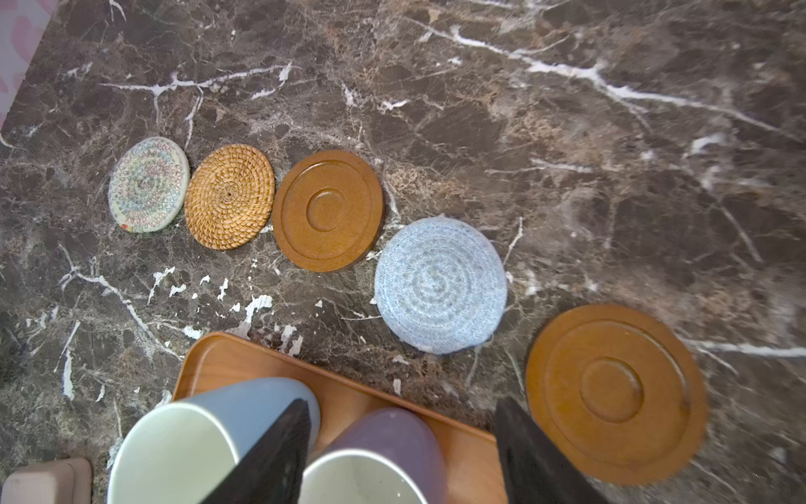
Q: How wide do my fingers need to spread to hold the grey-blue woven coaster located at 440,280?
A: Approx. 106 mm
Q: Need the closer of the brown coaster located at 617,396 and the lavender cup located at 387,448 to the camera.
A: The lavender cup
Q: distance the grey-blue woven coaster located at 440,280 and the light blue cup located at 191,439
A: Approx. 193 mm
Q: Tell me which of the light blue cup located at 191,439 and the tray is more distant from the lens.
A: The tray
